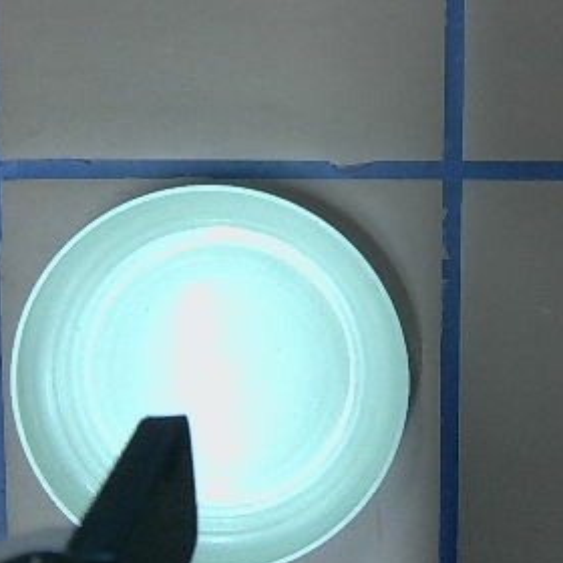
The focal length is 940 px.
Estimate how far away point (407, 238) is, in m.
0.489
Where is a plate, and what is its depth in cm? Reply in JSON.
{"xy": [214, 304], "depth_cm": 48.2}
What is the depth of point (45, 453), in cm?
47.8
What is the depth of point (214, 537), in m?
0.488
